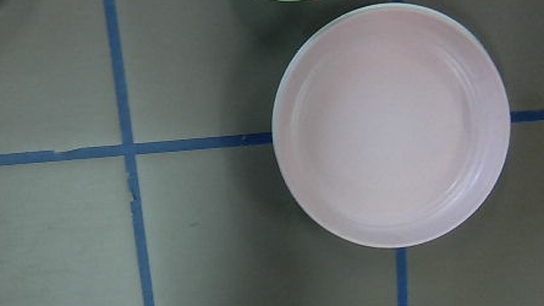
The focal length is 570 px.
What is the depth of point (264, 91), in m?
0.500
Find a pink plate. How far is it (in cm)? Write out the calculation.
Pixel: (391, 110)
Endpoints: (284, 179), (498, 72)
Size in the image = √((498 − 284)² + (179 − 72)²) = 239 px
Physical size ≈ 20.5 cm
Depth = focal length × physical size / size in the image = 570 × 20.5 / 239 = 48.9 cm
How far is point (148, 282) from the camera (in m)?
0.534
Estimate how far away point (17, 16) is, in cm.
47.4
